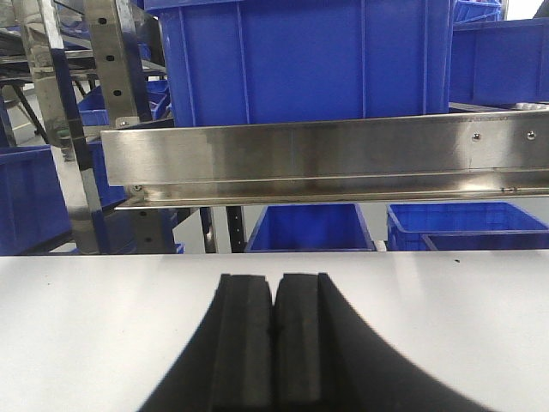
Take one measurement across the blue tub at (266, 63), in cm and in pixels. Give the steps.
Real span ≈ 33.1 cm
Edge pixels: (166, 63), (450, 63)
Apparent span = 450 - 166 = 284 px
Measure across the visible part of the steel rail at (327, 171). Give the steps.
Real span ≈ 9.7 cm
Edge pixels: (325, 121), (329, 201)
Apparent span = √((329 - 325)² + (201 - 121)²) = 80 px
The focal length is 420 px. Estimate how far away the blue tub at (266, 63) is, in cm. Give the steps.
Distance from the camera = focal length · real span / apparent span = 420 · 33.1 / 284 = 49.0 cm
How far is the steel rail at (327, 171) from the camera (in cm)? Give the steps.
Distance from the camera = focal length · real span / apparent span = 420 · 9.7 / 80 = 50.9 cm
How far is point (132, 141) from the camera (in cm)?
52.0
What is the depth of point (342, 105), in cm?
49.7
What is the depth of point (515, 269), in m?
0.493
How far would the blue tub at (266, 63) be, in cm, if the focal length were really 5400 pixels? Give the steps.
Distance from the camera = focal length · real span / apparent span = 5400 · 33.1 / 284 = 629.4 cm
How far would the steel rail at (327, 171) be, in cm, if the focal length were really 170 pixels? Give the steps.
Distance from the camera = focal length · real span / apparent span = 170 · 9.7 / 80 = 20.6 cm
